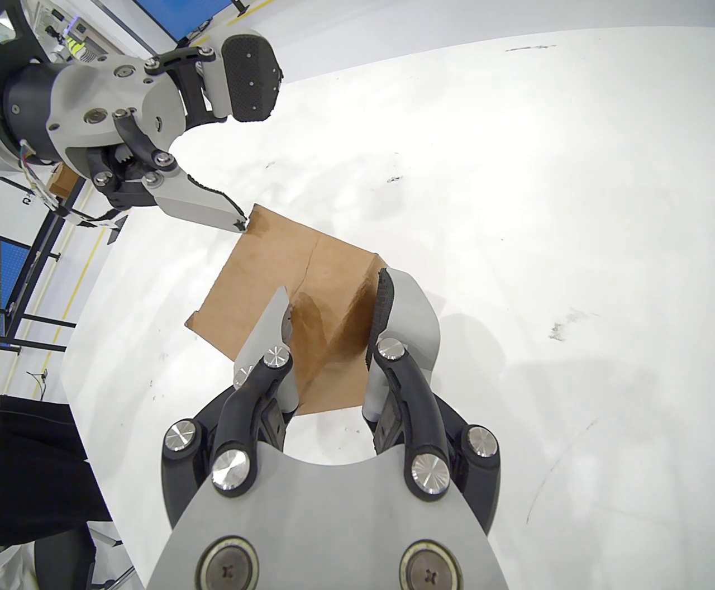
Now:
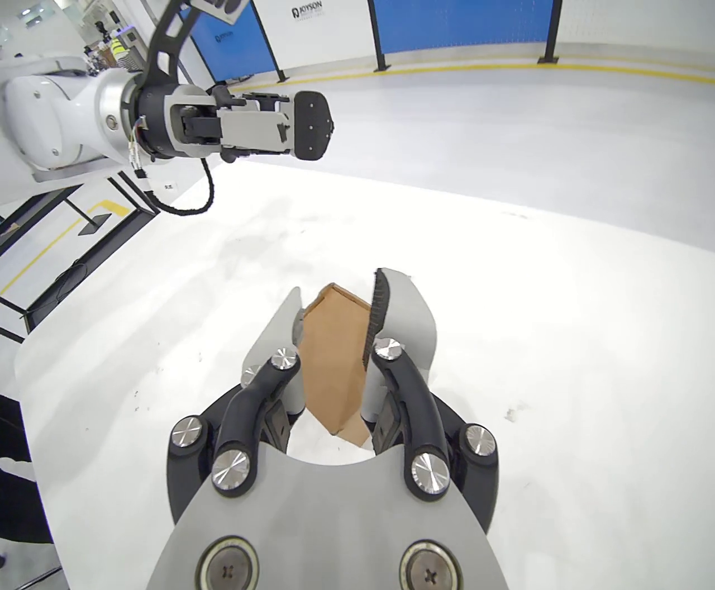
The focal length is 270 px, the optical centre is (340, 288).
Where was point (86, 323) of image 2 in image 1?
[104, 324]
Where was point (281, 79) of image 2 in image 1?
[241, 11]
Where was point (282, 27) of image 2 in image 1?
out of view
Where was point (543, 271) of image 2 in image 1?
[582, 118]
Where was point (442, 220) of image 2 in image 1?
[428, 94]
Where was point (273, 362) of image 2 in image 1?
on the gripper
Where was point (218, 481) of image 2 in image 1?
on the gripper
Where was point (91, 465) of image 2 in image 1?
[132, 455]
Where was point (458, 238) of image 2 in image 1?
[453, 109]
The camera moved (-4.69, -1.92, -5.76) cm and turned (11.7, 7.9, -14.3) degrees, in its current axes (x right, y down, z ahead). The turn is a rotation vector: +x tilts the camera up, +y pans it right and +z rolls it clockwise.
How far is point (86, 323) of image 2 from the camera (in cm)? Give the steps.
Same point in image 1: (104, 324)
Lens distortion: small
Without the rotation = (104, 324) rotated by (-11.7, -7.9, 14.3) degrees = (11, 315)
Parallax in x = 11 - 86 = -75 px
Pixels from centre = 11 - 340 = -329 px
Depth = (focal length * move right - pixels from centre * move ahead) / parallax = (270 * (-4.69) - (-329) * (-5.76)) / (-75) = (-1266.3 - 1895.04) / (-75) = -3161.34 / (-75) = 42.2 cm
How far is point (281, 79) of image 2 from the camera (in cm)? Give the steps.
Same point in image 1: (241, 11)
Lens distortion: too large to triangulate
Depth ~ 297.5 cm
